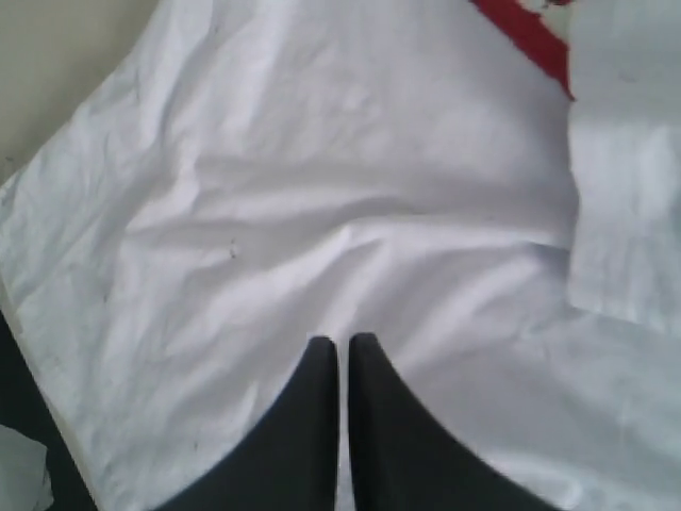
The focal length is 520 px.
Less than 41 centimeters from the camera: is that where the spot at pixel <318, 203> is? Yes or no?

yes

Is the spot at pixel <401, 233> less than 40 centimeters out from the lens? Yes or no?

yes

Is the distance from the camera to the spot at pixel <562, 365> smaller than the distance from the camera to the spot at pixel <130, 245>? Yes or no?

yes

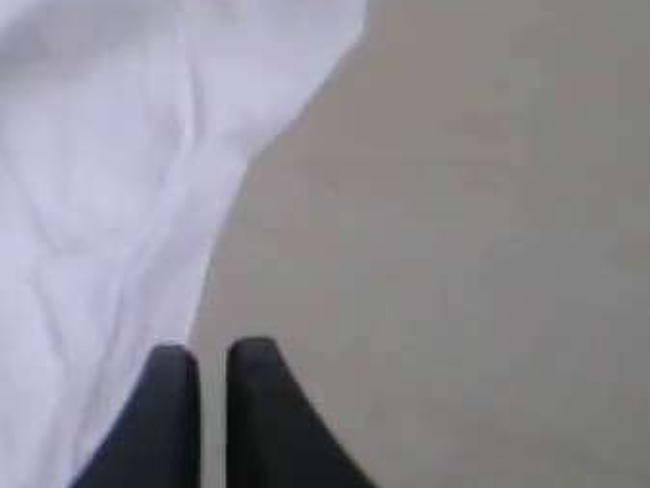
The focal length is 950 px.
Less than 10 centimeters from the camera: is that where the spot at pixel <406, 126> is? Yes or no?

no

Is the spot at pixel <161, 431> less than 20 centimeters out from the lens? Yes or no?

yes

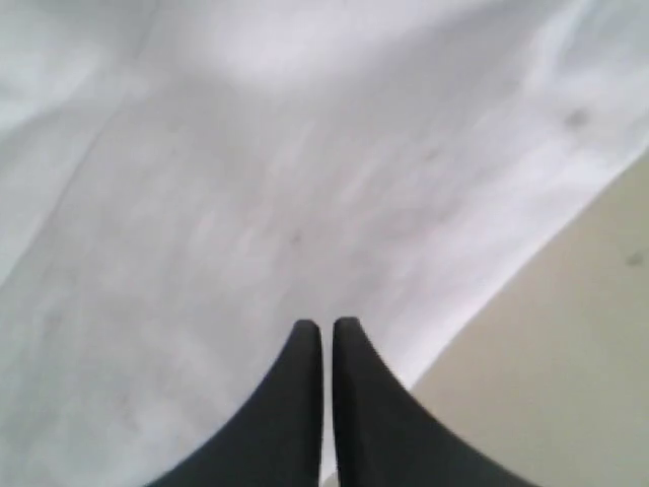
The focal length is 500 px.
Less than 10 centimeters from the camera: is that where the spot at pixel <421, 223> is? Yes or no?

no

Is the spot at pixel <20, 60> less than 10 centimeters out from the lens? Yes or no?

no

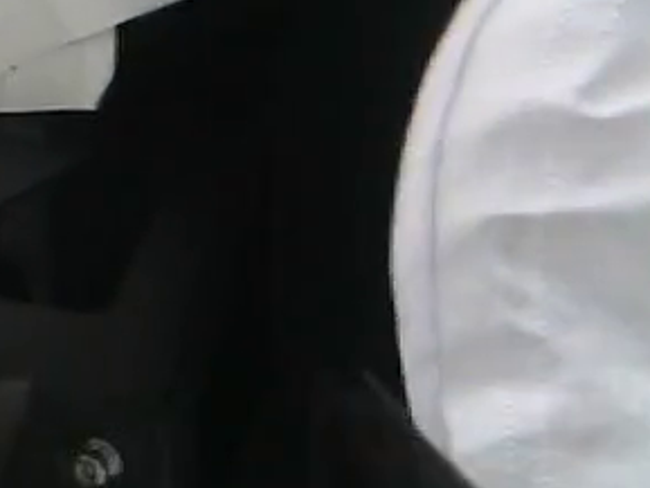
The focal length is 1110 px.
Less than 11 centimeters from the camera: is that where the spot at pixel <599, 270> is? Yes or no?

no

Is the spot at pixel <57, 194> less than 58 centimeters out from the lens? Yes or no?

yes

